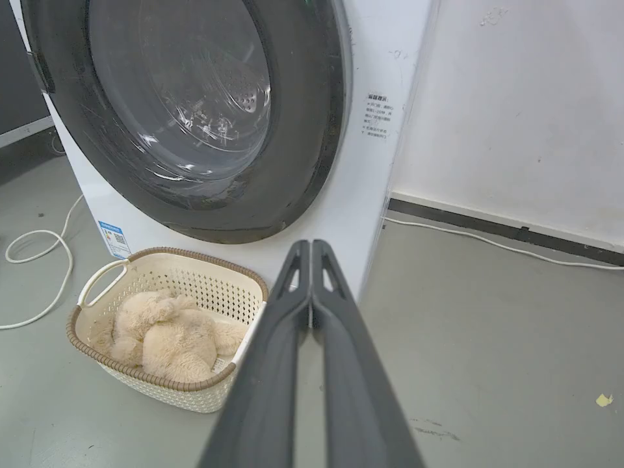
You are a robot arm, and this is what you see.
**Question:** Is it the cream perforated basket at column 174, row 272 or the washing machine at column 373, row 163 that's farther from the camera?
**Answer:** the cream perforated basket

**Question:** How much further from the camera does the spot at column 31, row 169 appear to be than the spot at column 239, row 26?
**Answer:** about 77.1 cm

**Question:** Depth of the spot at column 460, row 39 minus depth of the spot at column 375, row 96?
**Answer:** about 37.9 cm

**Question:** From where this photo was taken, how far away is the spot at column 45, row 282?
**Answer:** about 74.0 cm

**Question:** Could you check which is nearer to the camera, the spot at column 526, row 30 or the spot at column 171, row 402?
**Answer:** the spot at column 171, row 402

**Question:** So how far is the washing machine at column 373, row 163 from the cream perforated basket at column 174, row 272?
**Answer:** about 47.4 cm

